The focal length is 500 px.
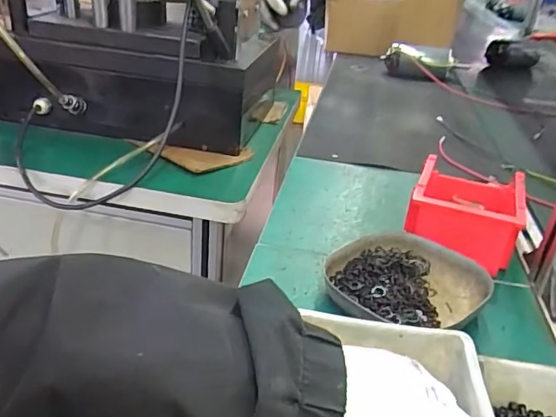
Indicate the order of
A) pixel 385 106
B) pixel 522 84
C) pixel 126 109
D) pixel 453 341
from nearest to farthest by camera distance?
pixel 453 341
pixel 126 109
pixel 385 106
pixel 522 84

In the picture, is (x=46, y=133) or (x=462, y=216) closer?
(x=462, y=216)

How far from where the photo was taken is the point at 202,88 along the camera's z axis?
683 millimetres

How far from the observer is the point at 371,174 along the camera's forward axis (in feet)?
2.450

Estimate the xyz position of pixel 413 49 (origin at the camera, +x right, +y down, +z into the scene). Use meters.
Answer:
(0.327, -0.385, 1.208)

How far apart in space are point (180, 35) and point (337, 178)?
0.294 meters

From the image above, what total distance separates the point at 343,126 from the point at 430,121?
168mm

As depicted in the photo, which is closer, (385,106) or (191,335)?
(191,335)

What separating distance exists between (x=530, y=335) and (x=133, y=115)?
577 mm

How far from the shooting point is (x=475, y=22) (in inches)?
98.78

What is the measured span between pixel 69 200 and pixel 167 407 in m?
0.492

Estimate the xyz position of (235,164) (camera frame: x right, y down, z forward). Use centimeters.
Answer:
(-6.0, -6.3, 71.2)

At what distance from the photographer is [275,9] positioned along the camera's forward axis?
898 mm

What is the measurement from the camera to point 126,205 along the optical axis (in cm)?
64.3

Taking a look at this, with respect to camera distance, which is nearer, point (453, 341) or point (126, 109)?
point (453, 341)

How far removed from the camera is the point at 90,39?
0.712 m

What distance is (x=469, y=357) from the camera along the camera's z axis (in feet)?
1.169

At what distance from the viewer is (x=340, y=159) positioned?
787 mm

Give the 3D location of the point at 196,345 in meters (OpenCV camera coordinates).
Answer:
(-0.042, 0.071, 0.260)

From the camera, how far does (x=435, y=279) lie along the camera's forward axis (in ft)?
1.709

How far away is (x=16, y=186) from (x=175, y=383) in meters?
0.532

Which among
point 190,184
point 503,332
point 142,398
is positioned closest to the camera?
point 142,398

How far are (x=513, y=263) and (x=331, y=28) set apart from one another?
1.099m
